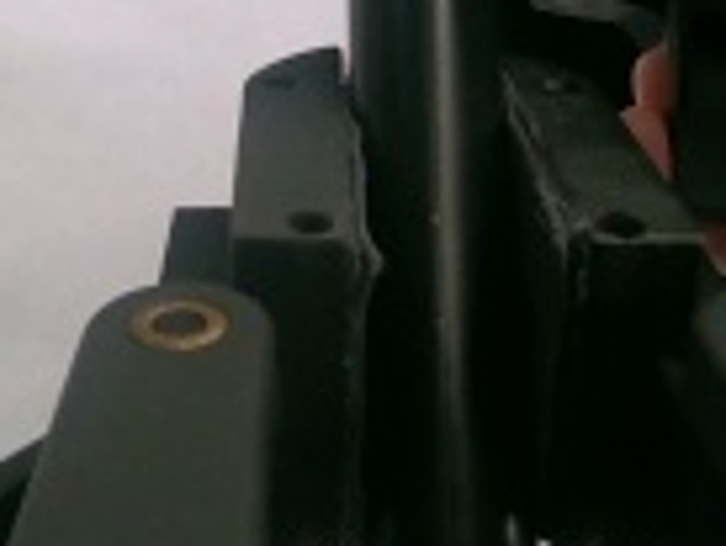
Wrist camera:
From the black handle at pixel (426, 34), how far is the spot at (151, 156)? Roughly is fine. about 17 centimetres
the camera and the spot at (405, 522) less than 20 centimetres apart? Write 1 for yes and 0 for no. 1
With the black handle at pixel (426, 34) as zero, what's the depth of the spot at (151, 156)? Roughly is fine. about 17 centimetres
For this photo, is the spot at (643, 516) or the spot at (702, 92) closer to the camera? the spot at (643, 516)
